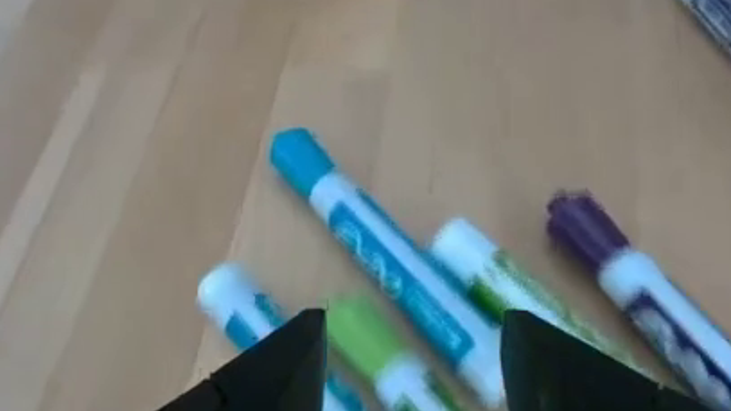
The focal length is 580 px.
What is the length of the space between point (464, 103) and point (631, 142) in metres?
0.06

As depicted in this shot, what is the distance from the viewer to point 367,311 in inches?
7.00

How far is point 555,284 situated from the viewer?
189 millimetres

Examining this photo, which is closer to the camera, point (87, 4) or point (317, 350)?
point (317, 350)

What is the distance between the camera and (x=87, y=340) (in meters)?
0.20

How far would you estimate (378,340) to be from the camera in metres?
0.17

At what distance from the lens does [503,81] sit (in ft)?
0.77

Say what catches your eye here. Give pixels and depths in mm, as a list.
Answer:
- green-and-white marker (399, 393): 162 mm

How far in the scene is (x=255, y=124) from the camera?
23.8 centimetres

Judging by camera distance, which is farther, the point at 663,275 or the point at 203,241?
the point at 203,241

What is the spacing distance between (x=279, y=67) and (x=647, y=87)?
149 millimetres

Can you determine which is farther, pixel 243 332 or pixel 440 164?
pixel 440 164

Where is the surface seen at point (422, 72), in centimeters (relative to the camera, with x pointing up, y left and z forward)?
(5.4, -2.4, 24.3)

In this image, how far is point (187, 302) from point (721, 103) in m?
0.21

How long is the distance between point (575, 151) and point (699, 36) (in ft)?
0.26

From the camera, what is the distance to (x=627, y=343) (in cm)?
17.7

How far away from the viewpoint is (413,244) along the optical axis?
0.625 ft

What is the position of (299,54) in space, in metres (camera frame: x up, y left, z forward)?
(0.065, 0.029, 0.256)
